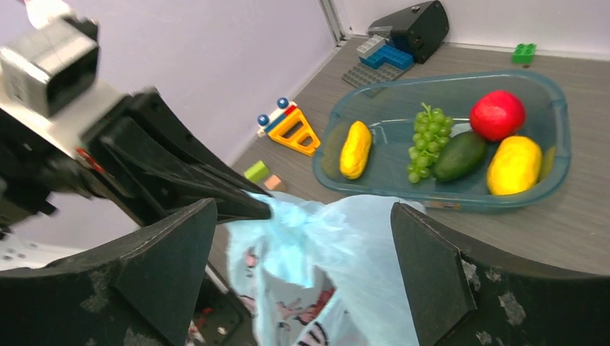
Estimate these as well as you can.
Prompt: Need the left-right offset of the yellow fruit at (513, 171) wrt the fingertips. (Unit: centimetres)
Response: right 28.7

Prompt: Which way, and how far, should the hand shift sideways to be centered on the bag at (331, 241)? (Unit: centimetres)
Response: right 2.0

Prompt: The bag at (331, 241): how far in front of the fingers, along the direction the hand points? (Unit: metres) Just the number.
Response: 0.017

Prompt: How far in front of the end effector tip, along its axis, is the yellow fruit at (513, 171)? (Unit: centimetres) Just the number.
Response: 19.1

